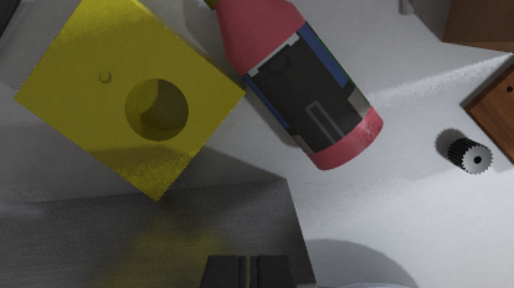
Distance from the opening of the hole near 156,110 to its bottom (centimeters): 3.1
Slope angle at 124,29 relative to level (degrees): 0
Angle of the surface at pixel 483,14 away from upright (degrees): 0
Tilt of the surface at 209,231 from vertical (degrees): 0
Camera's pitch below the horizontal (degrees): 76
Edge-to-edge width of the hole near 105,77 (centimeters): 0.8
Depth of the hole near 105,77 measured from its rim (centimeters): 0.3
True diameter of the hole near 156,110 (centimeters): 4.2
